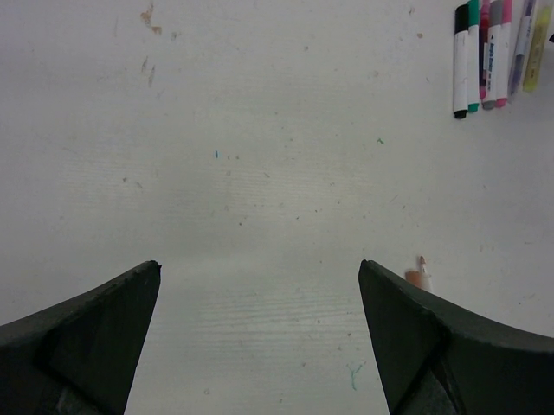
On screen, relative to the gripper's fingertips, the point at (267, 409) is lower.
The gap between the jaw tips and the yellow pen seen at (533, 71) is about 42cm.
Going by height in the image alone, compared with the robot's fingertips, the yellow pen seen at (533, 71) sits higher.
